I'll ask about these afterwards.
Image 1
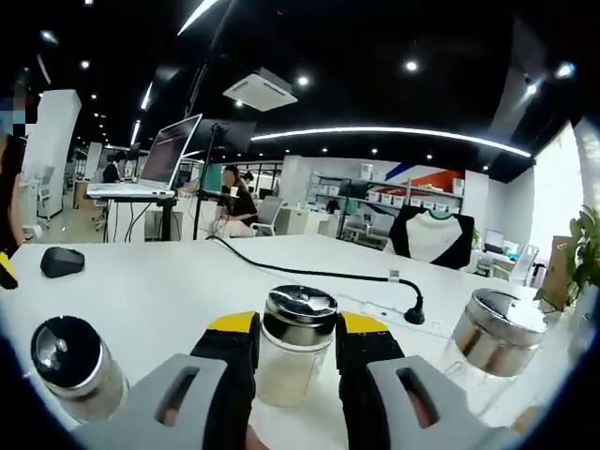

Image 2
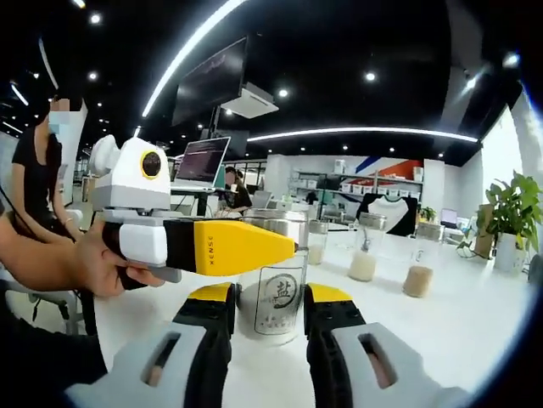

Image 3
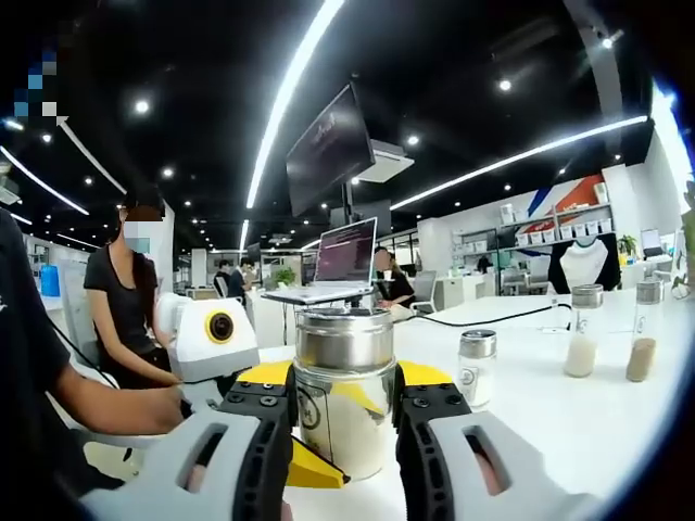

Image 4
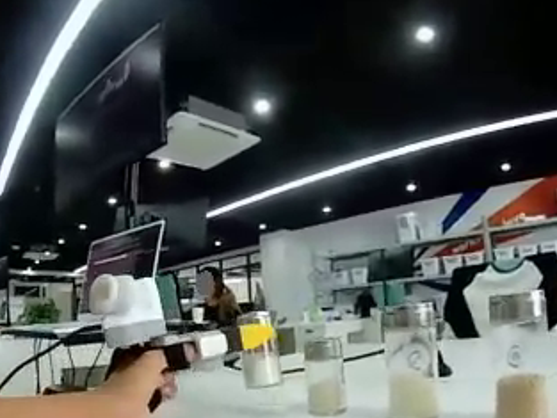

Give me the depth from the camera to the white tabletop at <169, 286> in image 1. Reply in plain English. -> The range from the camera to the white tabletop at <169, 286> in image 1 is 236 mm.
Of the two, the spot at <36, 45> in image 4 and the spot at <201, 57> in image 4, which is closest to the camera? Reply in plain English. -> Of the spot at <201, 57> in image 4 and the spot at <36, 45> in image 4, the one nearer the lens is the spot at <36, 45> in image 4.
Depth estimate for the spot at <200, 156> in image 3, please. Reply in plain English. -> Looking through the camera, the spot at <200, 156> in image 3 is about 2935 mm away.
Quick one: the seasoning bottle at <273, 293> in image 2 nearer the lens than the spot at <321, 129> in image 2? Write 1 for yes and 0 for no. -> 1
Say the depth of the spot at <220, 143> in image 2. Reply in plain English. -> The spot at <220, 143> in image 2 sits 758 mm from the camera.
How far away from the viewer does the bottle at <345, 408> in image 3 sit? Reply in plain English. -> The photo places the bottle at <345, 408> in image 3 at a depth of 82 mm.
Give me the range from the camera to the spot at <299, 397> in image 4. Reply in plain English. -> The spot at <299, 397> in image 4 sits 481 mm from the camera.
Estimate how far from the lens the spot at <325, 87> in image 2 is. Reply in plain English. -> The distance from the camera to the spot at <325, 87> in image 2 is 2668 mm.
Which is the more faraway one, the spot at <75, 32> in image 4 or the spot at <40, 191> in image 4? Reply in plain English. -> As for the spot at <75, 32> in image 4 and the spot at <40, 191> in image 4, the farther away is the spot at <40, 191> in image 4.
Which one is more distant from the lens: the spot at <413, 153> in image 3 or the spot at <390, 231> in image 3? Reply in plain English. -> Comparing how far the spot at <413, 153> in image 3 and the spot at <390, 231> in image 3 are from the camera, the farther is the spot at <413, 153> in image 3.
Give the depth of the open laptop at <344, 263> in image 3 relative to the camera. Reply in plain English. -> The range from the camera to the open laptop at <344, 263> in image 3 is 845 mm.
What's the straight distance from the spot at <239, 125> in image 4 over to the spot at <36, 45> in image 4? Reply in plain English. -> The 3D distance between the spot at <239, 125> in image 4 and the spot at <36, 45> in image 4 comes to 1989 mm.
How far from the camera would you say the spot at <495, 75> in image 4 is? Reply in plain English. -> From the lens, the spot at <495, 75> in image 4 is about 3050 mm away.
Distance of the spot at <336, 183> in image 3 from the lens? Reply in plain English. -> The spot at <336, 183> in image 3 lies at roughly 782 mm from the camera.
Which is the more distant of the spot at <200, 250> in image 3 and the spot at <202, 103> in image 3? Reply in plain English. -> Comparing how far the spot at <200, 250> in image 3 and the spot at <202, 103> in image 3 are from the camera, the farther is the spot at <200, 250> in image 3.
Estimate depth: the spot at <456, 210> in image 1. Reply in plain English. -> The scene depth at the spot at <456, 210> in image 1 is 3421 mm.
